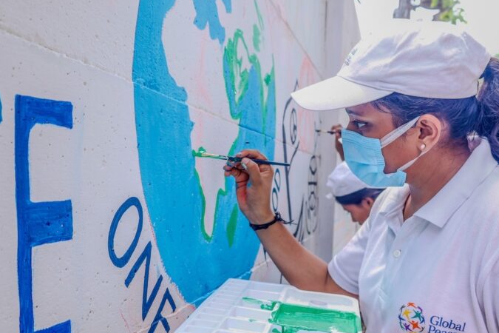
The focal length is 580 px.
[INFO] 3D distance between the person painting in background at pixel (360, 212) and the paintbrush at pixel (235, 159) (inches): 33
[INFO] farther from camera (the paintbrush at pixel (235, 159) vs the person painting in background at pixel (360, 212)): person painting in background
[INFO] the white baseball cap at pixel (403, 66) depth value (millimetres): 833
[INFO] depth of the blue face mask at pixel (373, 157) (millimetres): 928
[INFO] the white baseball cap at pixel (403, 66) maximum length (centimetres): 28
